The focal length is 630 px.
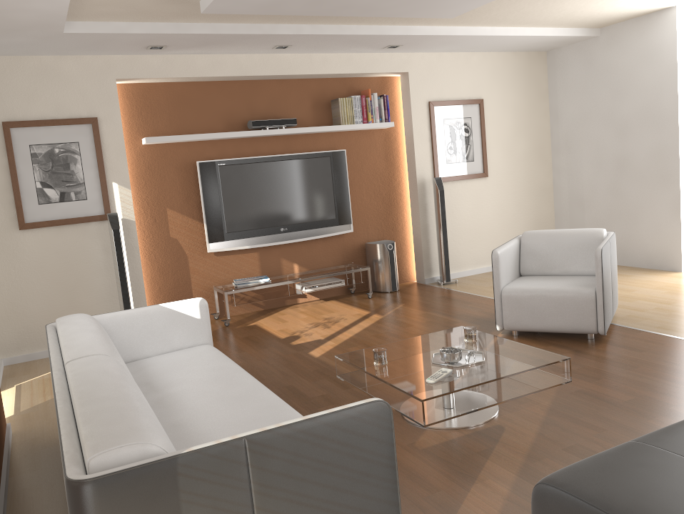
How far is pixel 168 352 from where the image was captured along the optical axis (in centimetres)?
377

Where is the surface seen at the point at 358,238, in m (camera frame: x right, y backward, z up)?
(0.18, -6.95, 0.20)

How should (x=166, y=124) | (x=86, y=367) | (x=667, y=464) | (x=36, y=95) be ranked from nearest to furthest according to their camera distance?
(x=667, y=464) < (x=86, y=367) < (x=36, y=95) < (x=166, y=124)

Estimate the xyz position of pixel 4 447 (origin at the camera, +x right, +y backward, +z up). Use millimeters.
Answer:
(-1791, -3355, -1012)

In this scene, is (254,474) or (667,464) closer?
(254,474)

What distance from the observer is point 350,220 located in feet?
22.3

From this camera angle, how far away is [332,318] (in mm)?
5855

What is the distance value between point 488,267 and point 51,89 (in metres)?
4.91

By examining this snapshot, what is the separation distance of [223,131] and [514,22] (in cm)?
301

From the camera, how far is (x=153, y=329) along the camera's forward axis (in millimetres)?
3718

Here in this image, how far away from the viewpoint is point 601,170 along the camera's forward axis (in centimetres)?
712

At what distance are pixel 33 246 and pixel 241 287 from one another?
1.81 meters

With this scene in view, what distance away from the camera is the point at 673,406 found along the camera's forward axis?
323cm

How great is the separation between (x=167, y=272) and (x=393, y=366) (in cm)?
338

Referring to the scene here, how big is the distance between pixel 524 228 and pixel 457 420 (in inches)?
190

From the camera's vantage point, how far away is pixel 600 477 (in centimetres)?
194

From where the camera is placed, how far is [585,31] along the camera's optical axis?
6772 mm

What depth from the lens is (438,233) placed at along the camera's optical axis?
6920 mm

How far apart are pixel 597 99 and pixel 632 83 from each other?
0.48 meters

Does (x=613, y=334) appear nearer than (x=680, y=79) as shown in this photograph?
Yes

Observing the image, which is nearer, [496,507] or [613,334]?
[496,507]

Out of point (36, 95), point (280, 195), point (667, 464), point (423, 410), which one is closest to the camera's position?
point (667, 464)

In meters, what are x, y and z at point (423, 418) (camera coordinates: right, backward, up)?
(0.36, -2.84, -0.72)
